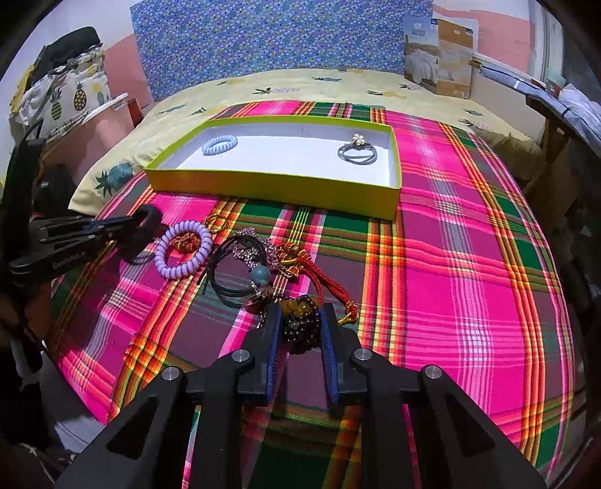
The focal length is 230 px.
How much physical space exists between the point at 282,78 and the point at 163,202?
1176 millimetres

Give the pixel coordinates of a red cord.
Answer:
(319, 278)

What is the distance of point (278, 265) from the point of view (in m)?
0.158

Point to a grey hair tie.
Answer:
[357,152]

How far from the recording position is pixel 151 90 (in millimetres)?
1008

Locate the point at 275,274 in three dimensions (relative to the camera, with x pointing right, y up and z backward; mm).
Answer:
(-16, -15, -162)

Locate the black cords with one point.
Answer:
(233, 271)

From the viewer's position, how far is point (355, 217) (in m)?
0.193

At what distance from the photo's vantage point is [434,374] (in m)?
0.062

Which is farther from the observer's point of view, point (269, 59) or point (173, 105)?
point (269, 59)

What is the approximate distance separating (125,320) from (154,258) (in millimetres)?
63

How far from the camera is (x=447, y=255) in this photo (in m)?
0.162

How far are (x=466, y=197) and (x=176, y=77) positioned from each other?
1635 millimetres

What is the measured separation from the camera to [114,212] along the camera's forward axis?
0.227 metres

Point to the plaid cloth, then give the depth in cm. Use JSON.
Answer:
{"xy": [470, 263], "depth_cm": 15.5}

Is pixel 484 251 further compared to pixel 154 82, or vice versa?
pixel 154 82

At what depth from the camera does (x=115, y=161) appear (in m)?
0.510

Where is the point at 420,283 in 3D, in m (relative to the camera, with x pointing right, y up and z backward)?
(0.087, -0.022, -0.149)

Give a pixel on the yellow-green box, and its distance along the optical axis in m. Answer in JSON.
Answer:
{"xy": [271, 188], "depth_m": 0.196}

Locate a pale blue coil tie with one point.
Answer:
(220, 145)

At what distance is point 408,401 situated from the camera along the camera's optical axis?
6.3cm

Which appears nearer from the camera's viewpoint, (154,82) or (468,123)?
(468,123)

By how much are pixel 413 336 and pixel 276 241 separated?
4.78 inches
